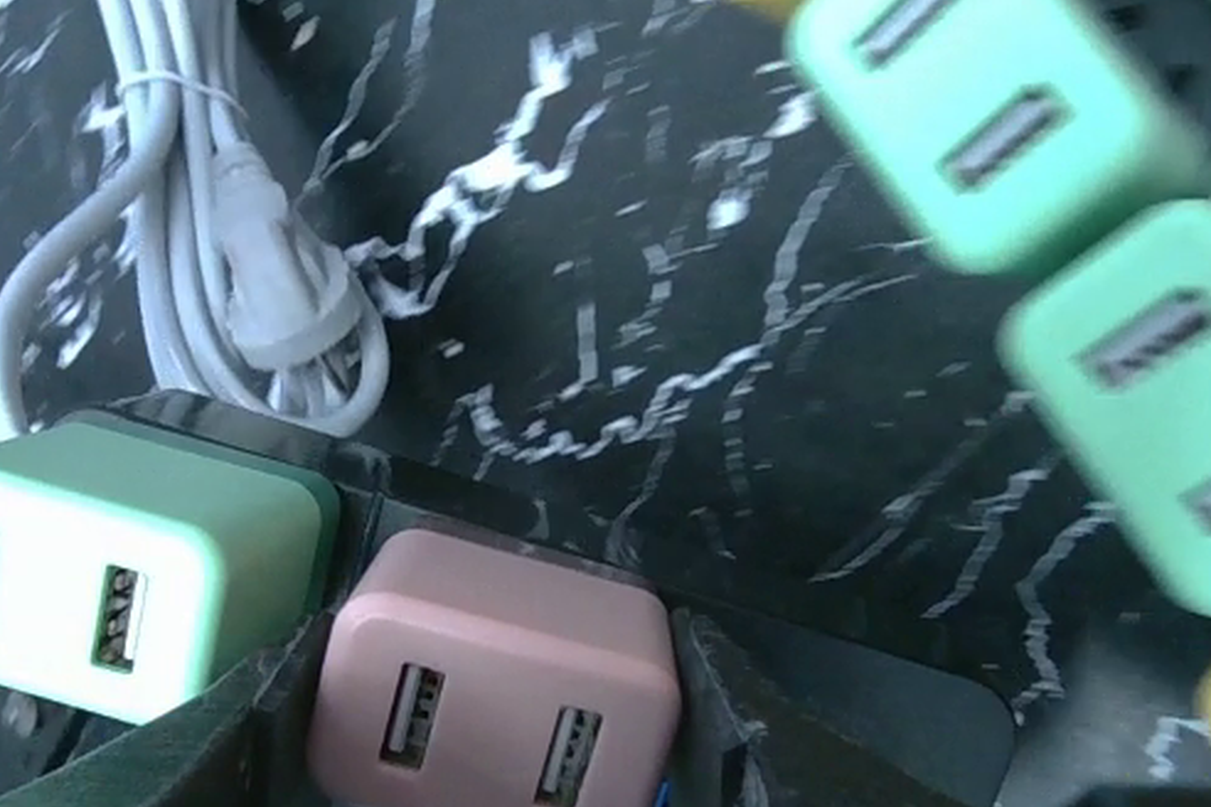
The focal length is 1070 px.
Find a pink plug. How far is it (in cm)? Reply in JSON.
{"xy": [488, 692], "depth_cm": 11.7}
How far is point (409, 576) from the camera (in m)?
0.123
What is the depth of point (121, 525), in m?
0.118
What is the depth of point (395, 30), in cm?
26.5
